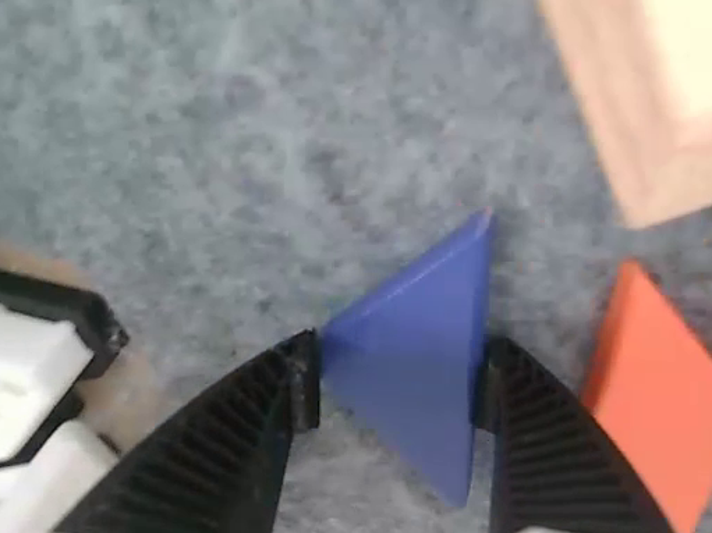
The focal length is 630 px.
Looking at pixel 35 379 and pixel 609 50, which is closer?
pixel 609 50

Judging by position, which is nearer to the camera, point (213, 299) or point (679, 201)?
point (679, 201)

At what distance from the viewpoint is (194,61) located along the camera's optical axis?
4.02 inches

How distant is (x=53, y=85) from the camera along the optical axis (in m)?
0.108

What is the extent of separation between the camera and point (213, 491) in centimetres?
8.8

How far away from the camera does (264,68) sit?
0.331 feet

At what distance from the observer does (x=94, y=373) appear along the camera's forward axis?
143 millimetres

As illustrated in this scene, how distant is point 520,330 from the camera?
0.119 metres

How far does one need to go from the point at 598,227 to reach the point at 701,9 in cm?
3.6

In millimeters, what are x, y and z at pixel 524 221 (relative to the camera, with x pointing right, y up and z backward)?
(29, 8, -108)

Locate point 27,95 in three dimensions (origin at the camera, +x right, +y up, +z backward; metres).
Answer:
(-0.058, 0.030, -0.110)

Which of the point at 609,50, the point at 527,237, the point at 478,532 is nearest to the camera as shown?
the point at 609,50

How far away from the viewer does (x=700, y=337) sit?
115 millimetres

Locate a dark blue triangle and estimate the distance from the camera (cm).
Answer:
(414, 341), 11.6 cm

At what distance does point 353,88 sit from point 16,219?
0.074 m

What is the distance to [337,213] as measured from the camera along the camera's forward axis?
11.3 centimetres

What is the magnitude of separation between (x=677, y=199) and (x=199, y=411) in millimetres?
80
